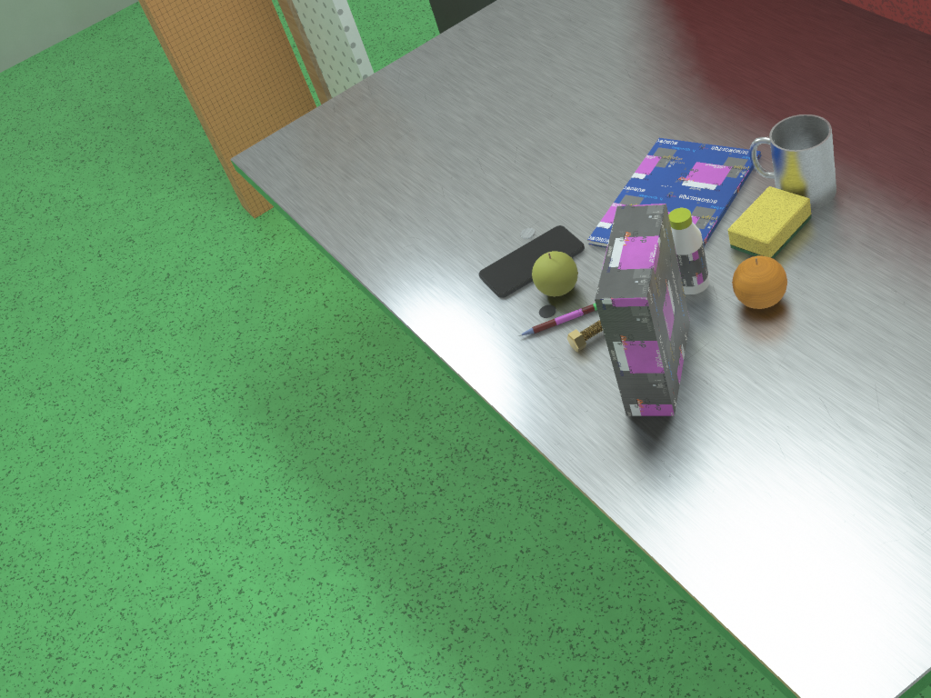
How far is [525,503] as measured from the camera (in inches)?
96.84

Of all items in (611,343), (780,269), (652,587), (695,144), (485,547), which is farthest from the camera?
(485,547)

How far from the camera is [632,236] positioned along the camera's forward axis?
4.971 ft

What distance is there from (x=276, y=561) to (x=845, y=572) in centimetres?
143.2

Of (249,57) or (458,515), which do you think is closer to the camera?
(458,515)

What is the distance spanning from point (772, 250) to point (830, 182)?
143 millimetres

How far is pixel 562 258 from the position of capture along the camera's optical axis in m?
1.76

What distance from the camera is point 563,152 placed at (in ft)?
6.67

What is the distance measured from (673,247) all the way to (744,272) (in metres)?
0.12

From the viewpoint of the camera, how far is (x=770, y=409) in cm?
154.2

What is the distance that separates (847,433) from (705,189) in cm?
51.3

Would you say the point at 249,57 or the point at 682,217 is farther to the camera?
the point at 249,57

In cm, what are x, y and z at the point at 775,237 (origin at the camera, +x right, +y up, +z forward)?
(42.6, 15.3, 170.7)

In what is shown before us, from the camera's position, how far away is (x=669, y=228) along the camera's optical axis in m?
1.56

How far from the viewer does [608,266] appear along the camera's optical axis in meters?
1.49

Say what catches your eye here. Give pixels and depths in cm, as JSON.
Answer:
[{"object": "bottle", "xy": [689, 252], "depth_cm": 166.6}, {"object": "phone", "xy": [525, 258], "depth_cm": 185.8}]

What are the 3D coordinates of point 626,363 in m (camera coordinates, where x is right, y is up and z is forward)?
(0.198, -0.018, 1.524)

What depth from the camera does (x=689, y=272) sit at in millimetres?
1691
